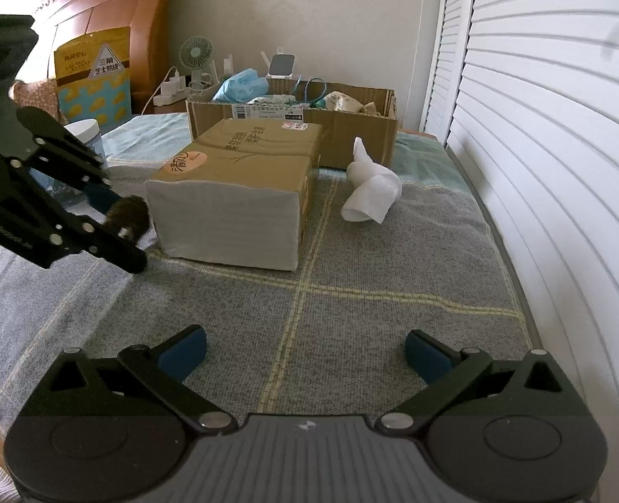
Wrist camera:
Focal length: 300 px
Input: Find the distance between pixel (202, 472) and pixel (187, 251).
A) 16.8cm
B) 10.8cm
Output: A
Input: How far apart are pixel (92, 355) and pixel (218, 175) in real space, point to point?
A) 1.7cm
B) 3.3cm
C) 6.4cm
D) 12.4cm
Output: D
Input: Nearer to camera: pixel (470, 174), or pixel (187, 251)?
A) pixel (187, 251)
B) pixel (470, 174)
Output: A
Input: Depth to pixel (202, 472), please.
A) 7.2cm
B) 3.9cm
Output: B
